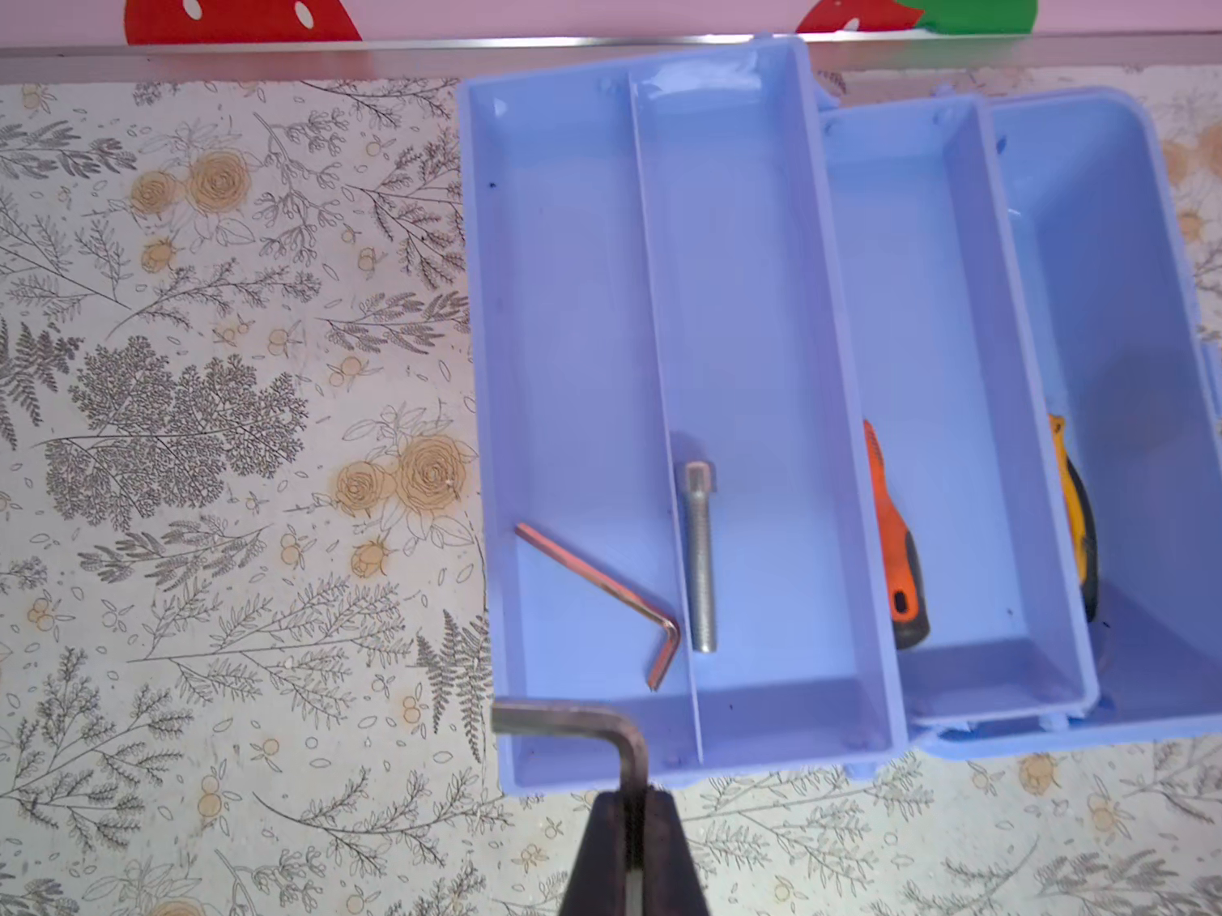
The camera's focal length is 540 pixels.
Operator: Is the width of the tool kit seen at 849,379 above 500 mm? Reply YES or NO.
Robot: NO
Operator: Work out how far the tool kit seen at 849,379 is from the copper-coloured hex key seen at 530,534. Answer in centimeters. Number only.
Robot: 11.9
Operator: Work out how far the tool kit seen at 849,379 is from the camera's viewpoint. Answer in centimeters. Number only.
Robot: 18.0
